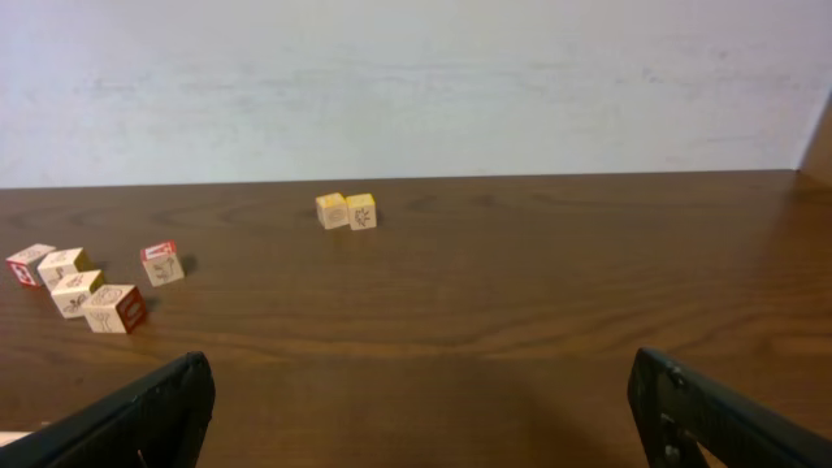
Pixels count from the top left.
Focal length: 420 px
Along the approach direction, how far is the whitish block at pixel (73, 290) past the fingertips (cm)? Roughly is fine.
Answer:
23 cm
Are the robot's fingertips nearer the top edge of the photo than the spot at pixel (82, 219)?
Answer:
No
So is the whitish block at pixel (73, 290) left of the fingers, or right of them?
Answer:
Left
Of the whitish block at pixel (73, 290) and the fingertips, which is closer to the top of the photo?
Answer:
The whitish block at pixel (73, 290)
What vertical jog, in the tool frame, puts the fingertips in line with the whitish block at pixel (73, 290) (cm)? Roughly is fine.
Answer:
12 cm down
